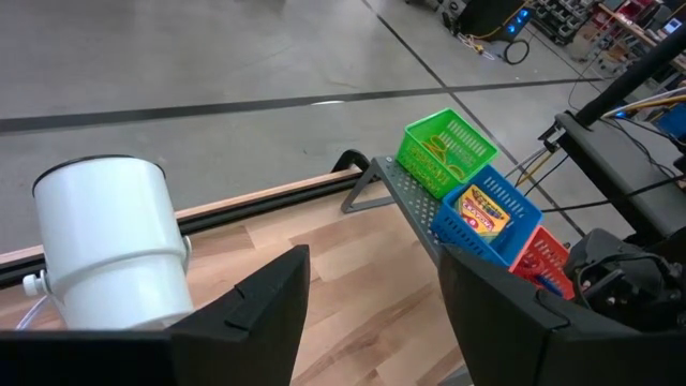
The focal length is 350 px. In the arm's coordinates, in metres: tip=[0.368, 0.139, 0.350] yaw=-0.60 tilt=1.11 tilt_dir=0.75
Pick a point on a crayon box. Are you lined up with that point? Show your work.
Crayon box: at (485, 210)
Where the gripper would land if lowered straight down: below the picture
Offset right in the picture ≈ 0.279 m
Offset up in the picture ≈ 0.243 m
Picture right, in the arm's axes = (cos(yaw), sin(yaw)) = (cos(-0.60), sin(-0.60)) = (0.825, -0.565)
Picture up, in the arm's axes = (-sin(yaw), cos(yaw)) = (0.565, 0.825)
Move = offset right × picture right + offset up × picture up = 0.279 × (0.825, -0.565) + 0.243 × (0.565, 0.825) = (0.367, 0.043) m
Target = tip + move = (0.368, 0.139) + (0.367, 0.043) = (0.735, 0.182) m
Distance to move = √(0.367² + 0.043²) = 0.370 m
Lined up (within 0.02 m)? 0.370 ≥ 0.02, so no
